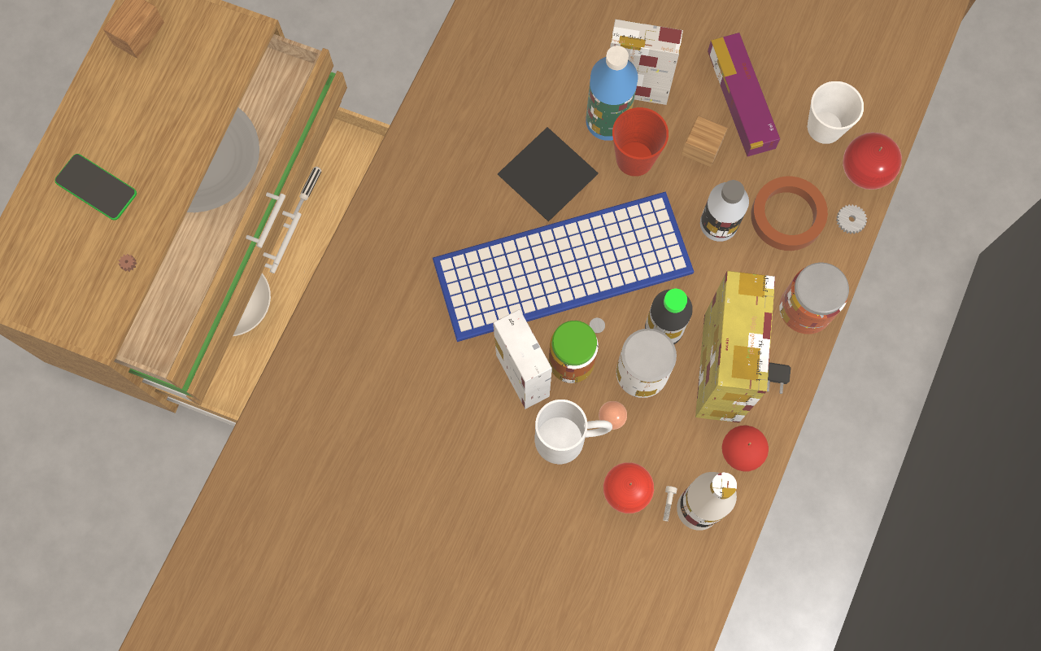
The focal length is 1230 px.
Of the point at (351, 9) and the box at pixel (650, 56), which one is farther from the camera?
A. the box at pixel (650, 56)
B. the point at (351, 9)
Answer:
B.
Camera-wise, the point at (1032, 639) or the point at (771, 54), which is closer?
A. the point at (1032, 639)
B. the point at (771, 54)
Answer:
A.
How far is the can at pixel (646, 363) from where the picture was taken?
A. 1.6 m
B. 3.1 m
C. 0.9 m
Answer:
A.
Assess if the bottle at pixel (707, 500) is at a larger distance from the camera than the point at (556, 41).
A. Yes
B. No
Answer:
B.
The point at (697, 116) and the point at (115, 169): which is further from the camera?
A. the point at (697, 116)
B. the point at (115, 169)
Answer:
B.
